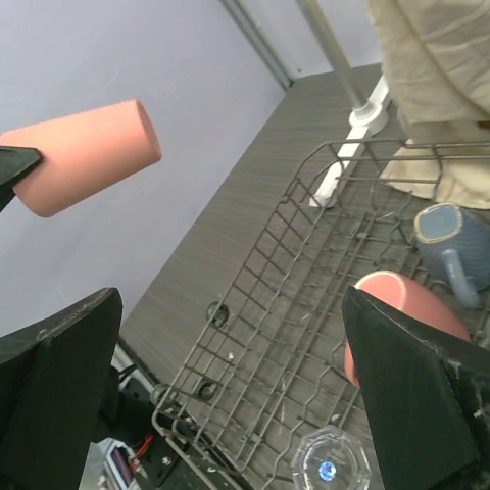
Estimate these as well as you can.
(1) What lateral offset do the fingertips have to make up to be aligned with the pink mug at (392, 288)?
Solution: right: 13.5 cm
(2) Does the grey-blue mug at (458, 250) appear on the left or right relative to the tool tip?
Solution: right
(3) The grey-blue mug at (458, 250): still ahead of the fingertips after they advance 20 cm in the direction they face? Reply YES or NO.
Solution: NO
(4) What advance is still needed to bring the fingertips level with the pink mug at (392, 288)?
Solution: about 11.1 cm
